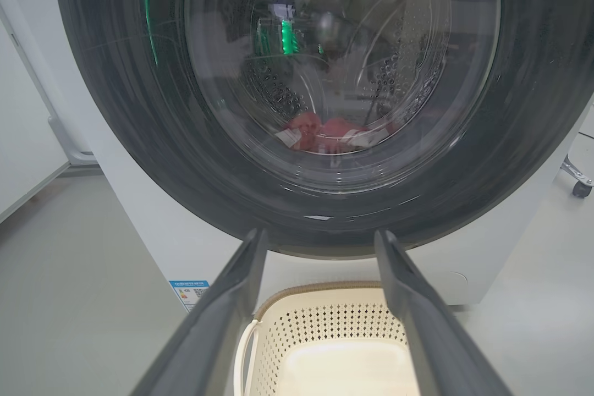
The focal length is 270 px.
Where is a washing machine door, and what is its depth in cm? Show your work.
Position in the image: (139, 137)
Edges: (111, 128), (568, 128)
Apparent size = 568 - 111 = 457 px
Real size ≈ 44.4 cm
Depth = focal length × real size / apparent size = 270 × 44.4 / 457 = 26.2 cm
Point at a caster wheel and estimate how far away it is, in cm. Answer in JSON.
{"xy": [579, 186], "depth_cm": 85.0}
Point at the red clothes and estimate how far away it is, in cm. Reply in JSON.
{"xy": [326, 135], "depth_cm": 38.3}
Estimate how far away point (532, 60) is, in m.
0.230
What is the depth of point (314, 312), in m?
0.445
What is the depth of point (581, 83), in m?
0.228
